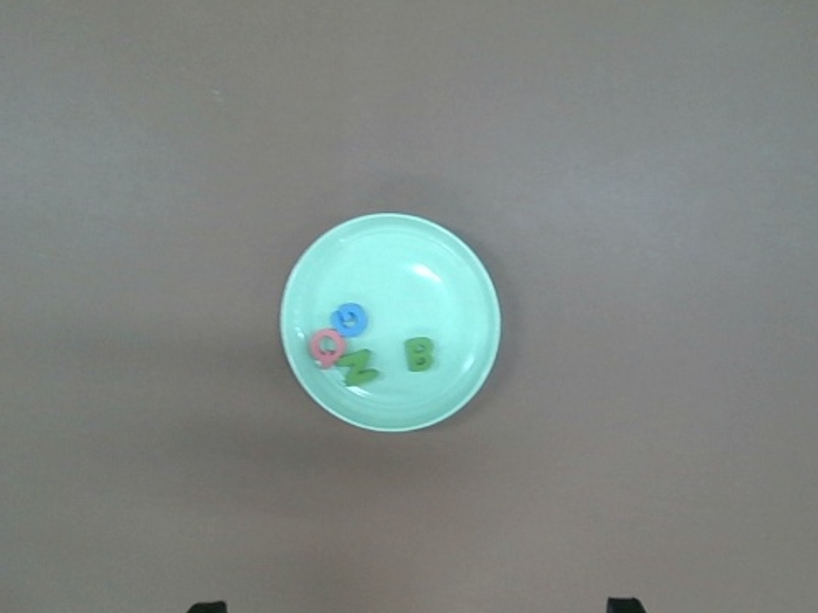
> For a two-finger grasp, how wide is the green plate at pixel <387, 308>?
approximately 0.199 meters
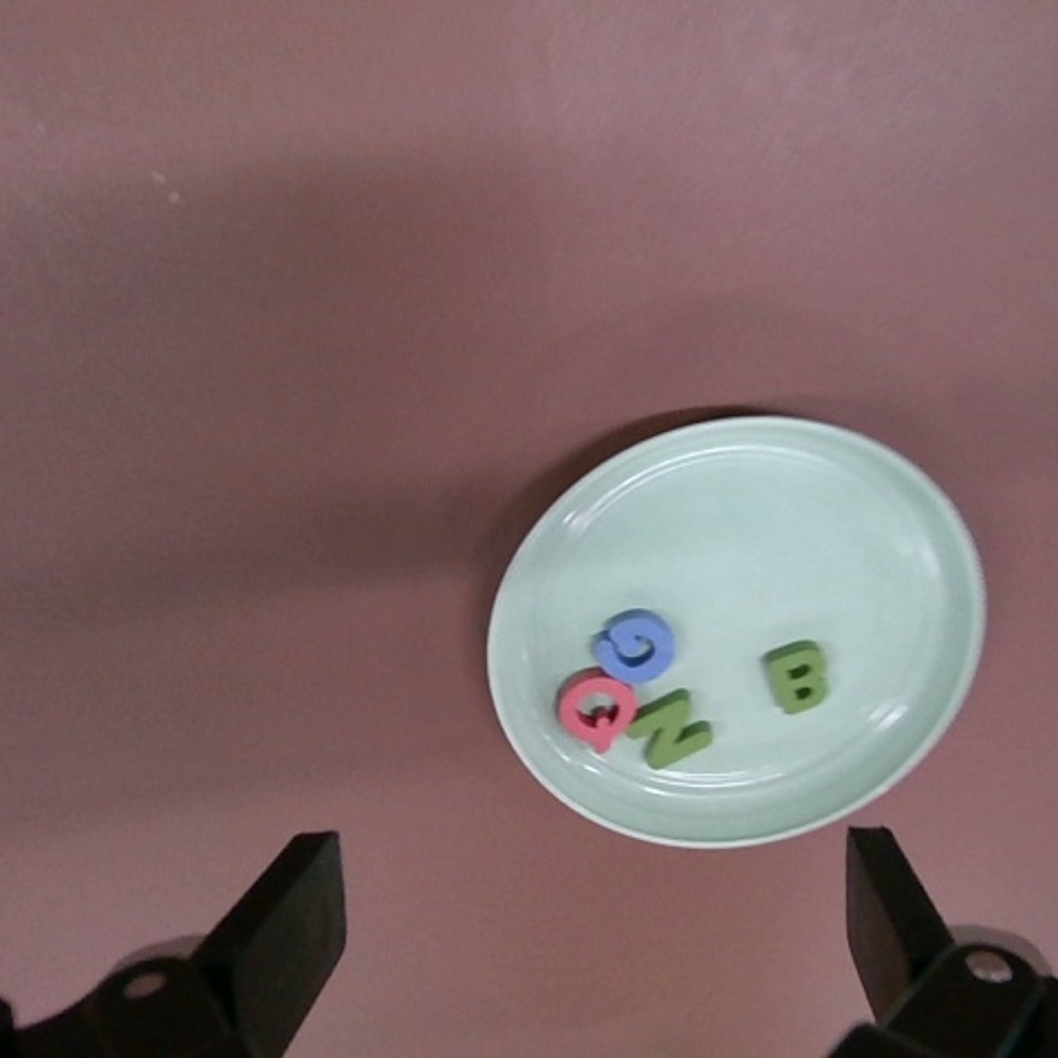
> For a two-finger grasp, how wide is the pale green plate at pixel <765, 534>?
approximately 0.198 meters
